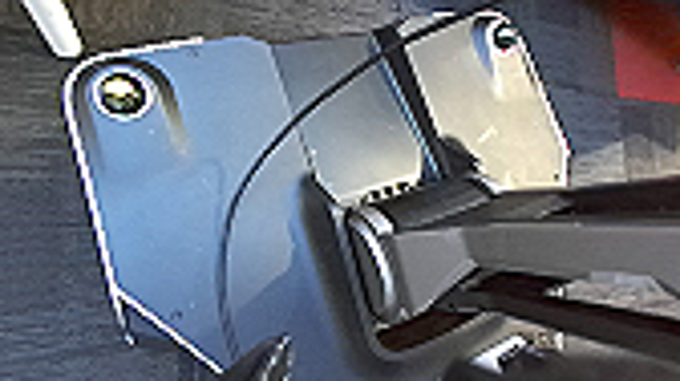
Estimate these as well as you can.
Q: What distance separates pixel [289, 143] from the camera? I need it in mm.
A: That's 427 millimeters.
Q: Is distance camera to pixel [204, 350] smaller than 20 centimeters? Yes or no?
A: no
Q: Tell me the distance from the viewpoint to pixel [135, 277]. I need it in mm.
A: Somewhere near 351 millimeters.
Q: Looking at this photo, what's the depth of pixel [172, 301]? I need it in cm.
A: About 35.7 centimeters.
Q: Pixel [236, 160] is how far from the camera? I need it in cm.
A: It's 40.4 centimeters away.
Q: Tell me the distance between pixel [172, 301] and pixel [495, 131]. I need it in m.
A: About 0.484 meters, straight-line.
